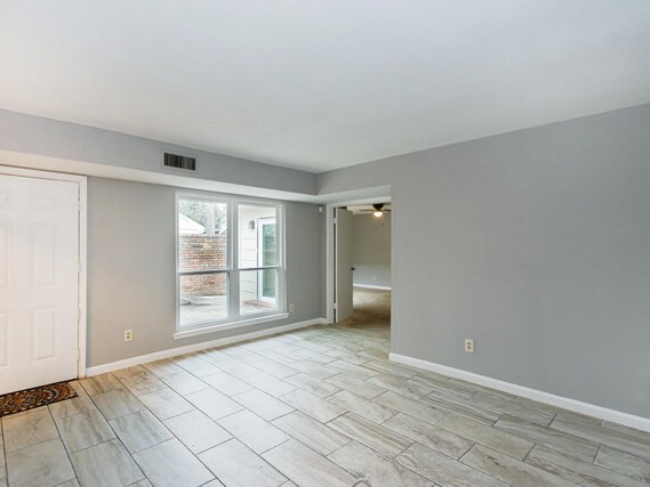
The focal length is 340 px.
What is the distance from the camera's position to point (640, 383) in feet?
9.49

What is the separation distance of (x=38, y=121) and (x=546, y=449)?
4.84 meters

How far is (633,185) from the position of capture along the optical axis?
294cm

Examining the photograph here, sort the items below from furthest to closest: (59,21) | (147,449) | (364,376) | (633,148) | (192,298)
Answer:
(192,298)
(364,376)
(633,148)
(147,449)
(59,21)

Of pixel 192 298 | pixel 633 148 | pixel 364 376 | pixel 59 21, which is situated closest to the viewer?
pixel 59 21

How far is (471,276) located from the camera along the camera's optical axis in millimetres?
3789

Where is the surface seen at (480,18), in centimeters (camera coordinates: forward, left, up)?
(177, -78, 114)

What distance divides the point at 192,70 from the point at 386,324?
5.35m

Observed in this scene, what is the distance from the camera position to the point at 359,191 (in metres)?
4.95

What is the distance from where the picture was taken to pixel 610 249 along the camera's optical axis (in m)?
3.02

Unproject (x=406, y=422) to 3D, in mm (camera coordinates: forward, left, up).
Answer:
(2860, -668, -1490)

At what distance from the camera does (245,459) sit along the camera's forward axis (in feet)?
7.62

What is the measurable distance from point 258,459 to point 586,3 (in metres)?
3.20

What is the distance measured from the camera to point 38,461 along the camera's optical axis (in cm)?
224

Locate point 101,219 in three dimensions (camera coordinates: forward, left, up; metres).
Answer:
(3.77, 2.56, 0.27)

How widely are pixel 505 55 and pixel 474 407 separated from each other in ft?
9.35

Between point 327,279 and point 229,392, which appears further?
point 327,279

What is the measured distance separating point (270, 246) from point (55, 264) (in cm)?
299

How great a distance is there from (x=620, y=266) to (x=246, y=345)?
4309 millimetres

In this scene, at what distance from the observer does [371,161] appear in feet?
15.2

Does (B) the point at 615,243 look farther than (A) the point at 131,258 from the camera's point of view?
No

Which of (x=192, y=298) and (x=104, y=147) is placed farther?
(x=192, y=298)

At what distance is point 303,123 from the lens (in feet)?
10.5
